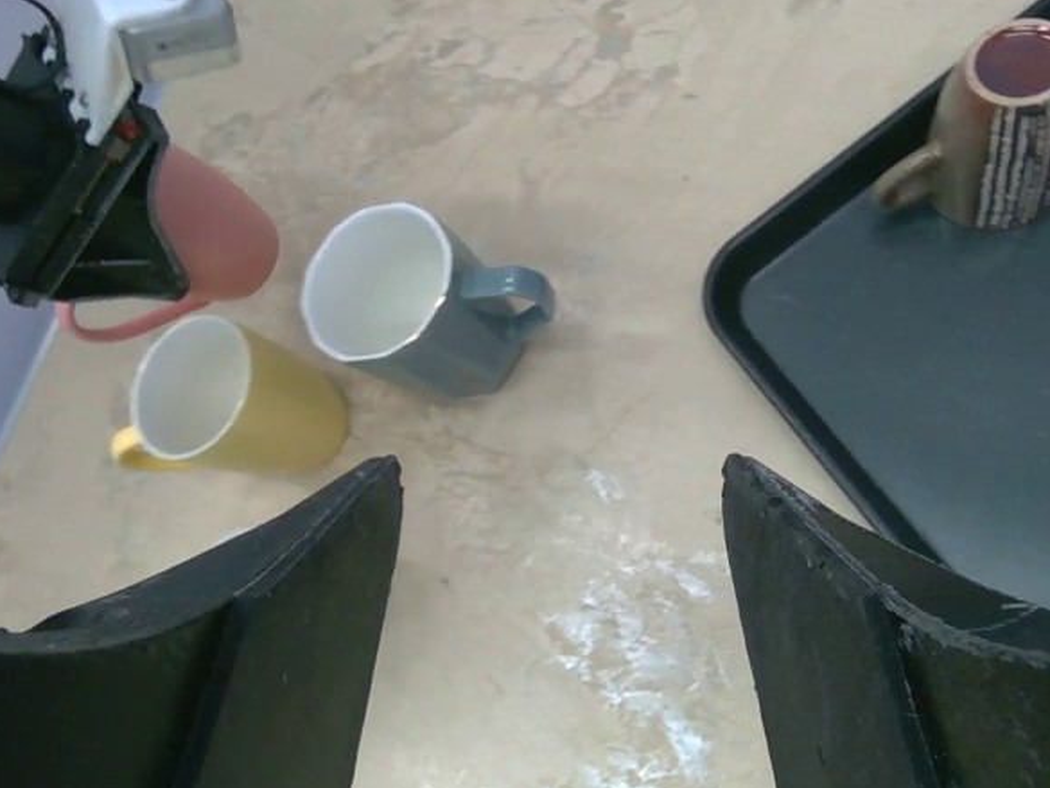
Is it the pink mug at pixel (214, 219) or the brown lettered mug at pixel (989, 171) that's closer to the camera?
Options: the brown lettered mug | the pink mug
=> the brown lettered mug
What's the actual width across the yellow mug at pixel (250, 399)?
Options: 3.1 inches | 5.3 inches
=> 3.1 inches
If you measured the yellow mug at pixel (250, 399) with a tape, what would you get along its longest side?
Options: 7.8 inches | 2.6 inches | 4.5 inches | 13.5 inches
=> 4.5 inches
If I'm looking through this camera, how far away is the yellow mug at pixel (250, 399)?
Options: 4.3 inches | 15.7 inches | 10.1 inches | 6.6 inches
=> 15.7 inches
